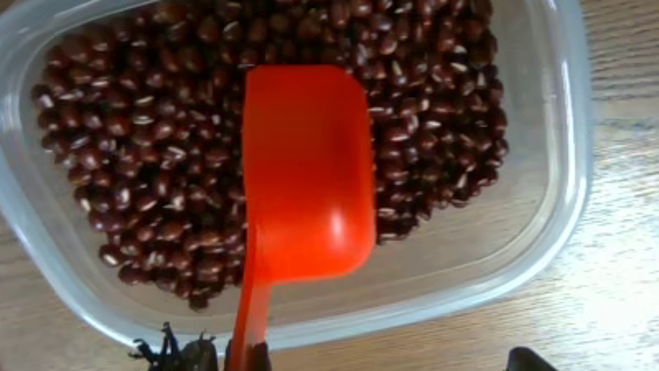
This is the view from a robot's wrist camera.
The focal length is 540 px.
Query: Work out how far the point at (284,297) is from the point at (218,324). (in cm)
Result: 2.3
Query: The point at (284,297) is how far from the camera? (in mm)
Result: 174
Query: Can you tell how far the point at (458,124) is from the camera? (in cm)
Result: 17.5
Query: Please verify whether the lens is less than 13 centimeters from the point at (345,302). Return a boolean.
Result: false
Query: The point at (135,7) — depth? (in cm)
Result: 13.6
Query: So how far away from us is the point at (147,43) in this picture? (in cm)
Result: 15.2
